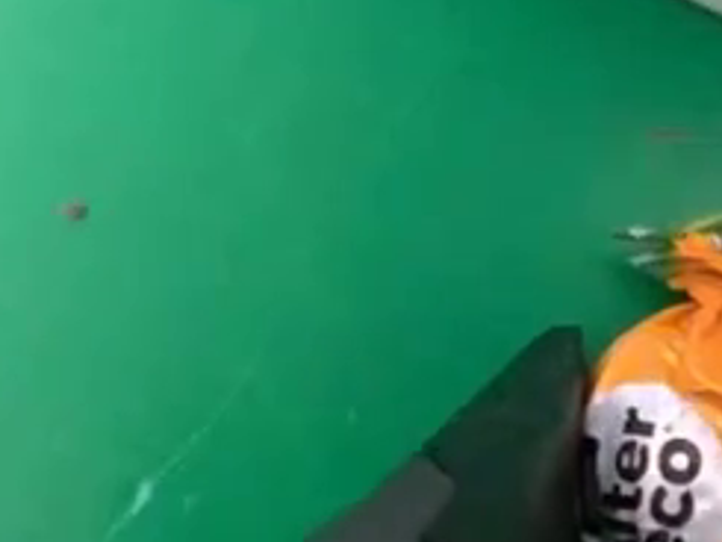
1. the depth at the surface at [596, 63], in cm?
11.1 cm
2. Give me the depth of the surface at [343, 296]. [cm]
11.2 cm
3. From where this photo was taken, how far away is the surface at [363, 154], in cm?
11.4 cm
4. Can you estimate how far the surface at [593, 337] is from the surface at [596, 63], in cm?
3.3 cm
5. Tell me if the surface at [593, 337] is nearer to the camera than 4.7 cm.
No
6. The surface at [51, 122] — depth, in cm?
12.2 cm
